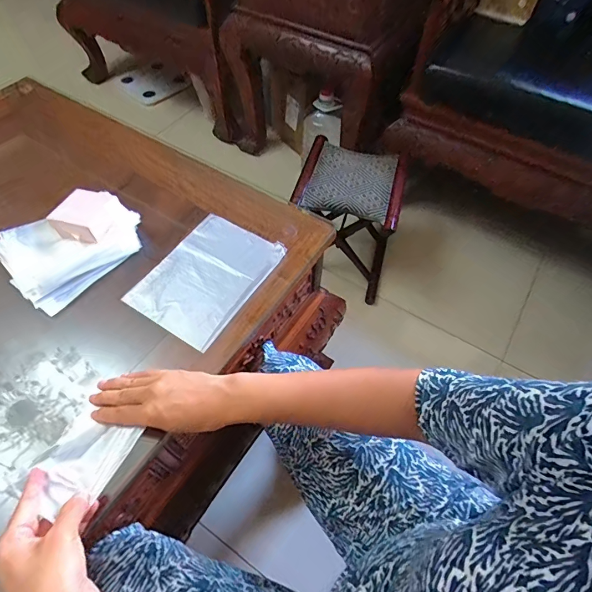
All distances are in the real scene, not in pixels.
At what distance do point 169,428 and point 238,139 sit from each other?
1.496 meters

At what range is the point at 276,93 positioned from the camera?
149.7 centimetres

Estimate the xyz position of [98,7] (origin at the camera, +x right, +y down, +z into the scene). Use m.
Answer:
(-0.846, -1.238, 1.673)

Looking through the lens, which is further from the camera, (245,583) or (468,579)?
(245,583)

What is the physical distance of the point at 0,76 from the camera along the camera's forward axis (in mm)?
1972

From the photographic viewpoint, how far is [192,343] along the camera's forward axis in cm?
50.8

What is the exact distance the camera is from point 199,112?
1.774 meters

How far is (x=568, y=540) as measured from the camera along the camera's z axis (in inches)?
8.36

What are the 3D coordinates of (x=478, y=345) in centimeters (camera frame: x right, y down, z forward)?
(54.3, 14.6, 116.3)

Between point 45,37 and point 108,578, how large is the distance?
2307mm

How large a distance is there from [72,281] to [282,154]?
1.236m

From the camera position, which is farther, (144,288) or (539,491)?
(144,288)

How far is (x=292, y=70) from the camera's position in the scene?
4.423 ft

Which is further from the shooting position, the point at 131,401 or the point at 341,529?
the point at 341,529

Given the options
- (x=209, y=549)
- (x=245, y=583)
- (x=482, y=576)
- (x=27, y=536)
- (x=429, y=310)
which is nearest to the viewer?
(x=482, y=576)

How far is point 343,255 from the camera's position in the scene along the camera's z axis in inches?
47.94

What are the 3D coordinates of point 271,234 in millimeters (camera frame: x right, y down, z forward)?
(-39, -98, 621)

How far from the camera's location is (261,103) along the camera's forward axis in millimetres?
1538

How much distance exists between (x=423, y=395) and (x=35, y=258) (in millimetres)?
533

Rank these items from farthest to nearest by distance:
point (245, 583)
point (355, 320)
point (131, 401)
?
1. point (355, 320)
2. point (245, 583)
3. point (131, 401)

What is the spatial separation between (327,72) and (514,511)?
131.0cm

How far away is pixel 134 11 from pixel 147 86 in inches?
11.81

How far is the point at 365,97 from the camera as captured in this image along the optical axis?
124.1 centimetres
